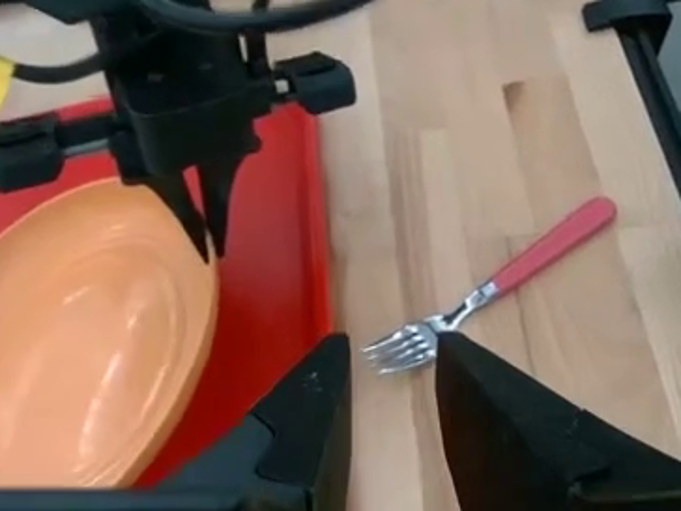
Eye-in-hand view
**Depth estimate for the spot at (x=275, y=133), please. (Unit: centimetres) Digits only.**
48.3

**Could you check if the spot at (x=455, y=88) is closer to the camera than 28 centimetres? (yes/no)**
No

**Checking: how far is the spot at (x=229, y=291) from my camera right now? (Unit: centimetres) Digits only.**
42.5

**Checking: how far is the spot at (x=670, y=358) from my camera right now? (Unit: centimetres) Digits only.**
34.3

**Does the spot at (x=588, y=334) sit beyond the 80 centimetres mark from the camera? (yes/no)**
No

